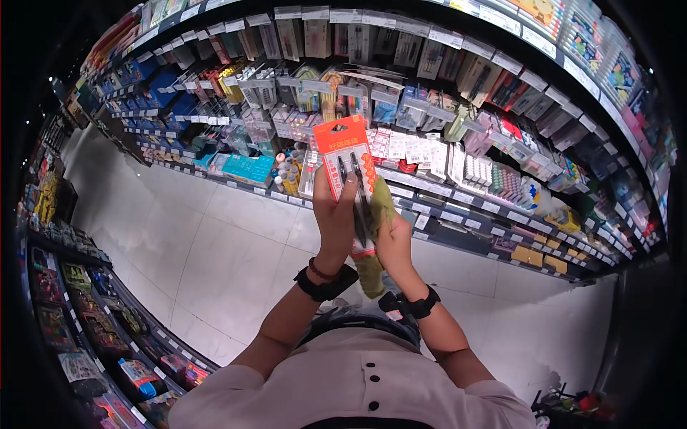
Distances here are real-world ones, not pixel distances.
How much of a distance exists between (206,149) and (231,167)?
296 mm

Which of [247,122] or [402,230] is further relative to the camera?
[247,122]

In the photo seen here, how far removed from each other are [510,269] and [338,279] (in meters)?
1.574

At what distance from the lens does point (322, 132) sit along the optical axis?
0.278m

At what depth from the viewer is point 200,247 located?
1421 millimetres

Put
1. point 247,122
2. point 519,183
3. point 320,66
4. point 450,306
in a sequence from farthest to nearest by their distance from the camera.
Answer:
1. point 450,306
2. point 247,122
3. point 519,183
4. point 320,66

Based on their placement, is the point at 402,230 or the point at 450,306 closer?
the point at 402,230

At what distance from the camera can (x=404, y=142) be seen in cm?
85.7

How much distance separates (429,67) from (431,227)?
0.969 metres

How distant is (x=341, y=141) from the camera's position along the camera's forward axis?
285 millimetres

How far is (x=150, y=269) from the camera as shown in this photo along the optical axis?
124.2 cm

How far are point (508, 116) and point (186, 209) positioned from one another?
7.417ft

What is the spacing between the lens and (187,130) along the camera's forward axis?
1128 millimetres

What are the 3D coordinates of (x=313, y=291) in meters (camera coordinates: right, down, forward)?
(-0.053, 0.111, 0.304)

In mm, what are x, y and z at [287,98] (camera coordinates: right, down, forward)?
(-287, -531, 879)

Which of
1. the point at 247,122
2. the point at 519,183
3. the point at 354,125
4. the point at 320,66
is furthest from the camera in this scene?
the point at 247,122

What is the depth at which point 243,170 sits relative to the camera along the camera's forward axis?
1.334m

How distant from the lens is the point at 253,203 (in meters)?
1.570

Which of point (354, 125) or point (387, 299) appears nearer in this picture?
point (354, 125)

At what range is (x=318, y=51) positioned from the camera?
2.002ft

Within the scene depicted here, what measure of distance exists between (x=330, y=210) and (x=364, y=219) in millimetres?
57

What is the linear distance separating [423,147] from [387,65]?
0.370 metres

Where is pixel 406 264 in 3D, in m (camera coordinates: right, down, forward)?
(0.085, 0.074, 0.317)
